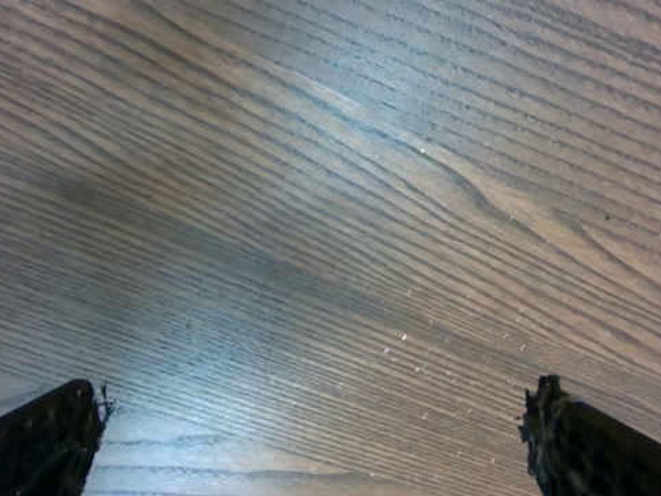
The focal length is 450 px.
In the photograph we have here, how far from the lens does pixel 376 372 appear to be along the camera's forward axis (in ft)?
0.719

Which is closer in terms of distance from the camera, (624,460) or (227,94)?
(624,460)

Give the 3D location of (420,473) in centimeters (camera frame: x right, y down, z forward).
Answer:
(4.9, 12.2, 24.2)

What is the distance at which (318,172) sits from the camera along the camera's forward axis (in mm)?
187

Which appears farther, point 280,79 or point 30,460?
point 280,79

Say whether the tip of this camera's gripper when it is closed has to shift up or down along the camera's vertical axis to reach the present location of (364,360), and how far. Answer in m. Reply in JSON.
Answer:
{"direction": "down", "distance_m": 0.020}

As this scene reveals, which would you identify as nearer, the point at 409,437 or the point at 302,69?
the point at 302,69

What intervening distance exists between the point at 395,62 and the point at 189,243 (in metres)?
0.112

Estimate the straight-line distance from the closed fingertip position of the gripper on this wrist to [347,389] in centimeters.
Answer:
12.9

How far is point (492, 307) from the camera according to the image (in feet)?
0.725

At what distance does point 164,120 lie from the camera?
170 mm

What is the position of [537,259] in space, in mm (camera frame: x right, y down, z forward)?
(100, 6, 218)

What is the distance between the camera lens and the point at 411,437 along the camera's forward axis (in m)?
0.234

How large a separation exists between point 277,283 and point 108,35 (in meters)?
0.115

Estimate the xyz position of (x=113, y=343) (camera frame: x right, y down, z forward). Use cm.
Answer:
(-9.4, 4.2, 19.1)

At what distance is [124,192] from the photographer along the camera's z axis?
6.88 inches

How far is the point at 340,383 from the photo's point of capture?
0.217 m

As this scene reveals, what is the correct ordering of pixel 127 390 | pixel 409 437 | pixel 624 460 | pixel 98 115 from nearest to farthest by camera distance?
pixel 624 460 → pixel 98 115 → pixel 127 390 → pixel 409 437

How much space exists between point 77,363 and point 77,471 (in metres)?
0.120

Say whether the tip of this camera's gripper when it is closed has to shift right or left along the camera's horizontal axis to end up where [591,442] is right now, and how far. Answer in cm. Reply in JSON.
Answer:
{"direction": "right", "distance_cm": 4.9}

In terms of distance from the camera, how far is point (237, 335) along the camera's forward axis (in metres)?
0.200

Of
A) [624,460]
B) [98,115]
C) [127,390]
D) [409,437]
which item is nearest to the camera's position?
[624,460]

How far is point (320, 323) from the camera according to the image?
206mm

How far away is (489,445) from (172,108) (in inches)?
9.14

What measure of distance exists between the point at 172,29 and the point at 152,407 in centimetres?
16.0

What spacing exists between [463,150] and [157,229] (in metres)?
0.134

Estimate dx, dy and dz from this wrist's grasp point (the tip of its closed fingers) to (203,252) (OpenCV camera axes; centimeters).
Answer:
(-5.0, -3.2, 9.2)
